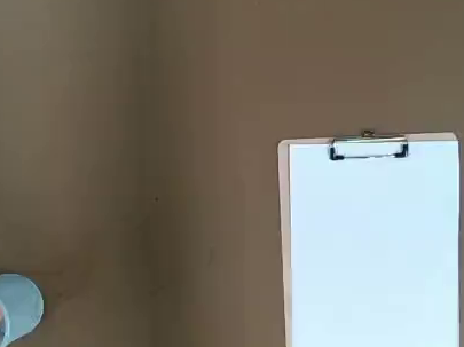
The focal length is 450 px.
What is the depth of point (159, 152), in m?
0.557
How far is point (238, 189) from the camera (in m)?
0.559
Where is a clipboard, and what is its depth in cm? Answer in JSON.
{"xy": [369, 199], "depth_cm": 55.8}
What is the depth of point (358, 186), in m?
0.557
